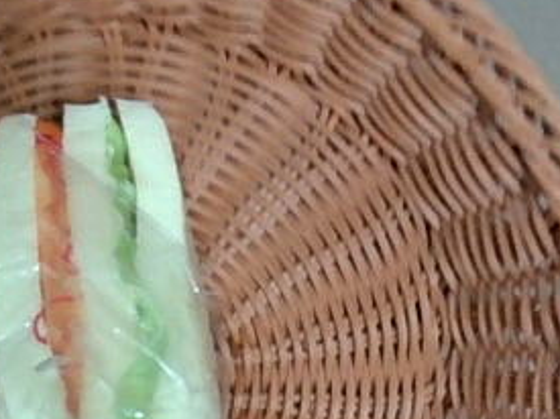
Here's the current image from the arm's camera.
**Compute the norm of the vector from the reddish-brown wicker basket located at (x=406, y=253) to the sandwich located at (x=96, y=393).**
131 mm

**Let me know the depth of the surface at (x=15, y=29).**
234 mm

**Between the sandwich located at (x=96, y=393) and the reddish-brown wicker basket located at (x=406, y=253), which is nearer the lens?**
the sandwich

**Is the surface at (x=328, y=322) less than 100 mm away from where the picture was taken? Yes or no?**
no

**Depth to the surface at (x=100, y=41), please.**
239 mm

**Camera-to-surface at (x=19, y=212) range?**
164 mm

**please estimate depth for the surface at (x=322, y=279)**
253 mm

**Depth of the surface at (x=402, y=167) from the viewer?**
250 mm

